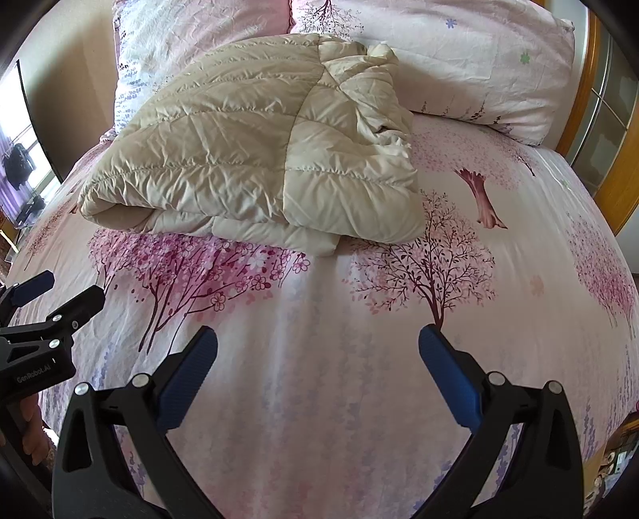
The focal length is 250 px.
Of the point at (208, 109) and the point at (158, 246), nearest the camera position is the point at (208, 109).
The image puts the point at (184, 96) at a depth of 14.7 centimeters.
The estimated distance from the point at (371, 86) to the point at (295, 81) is 6.6 centimeters.
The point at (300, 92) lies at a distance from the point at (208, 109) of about 7.1 centimeters.
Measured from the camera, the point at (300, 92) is 15.7 centimeters away.
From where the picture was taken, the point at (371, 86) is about 17.0 centimeters away.
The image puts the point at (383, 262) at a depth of 17.5 centimeters.
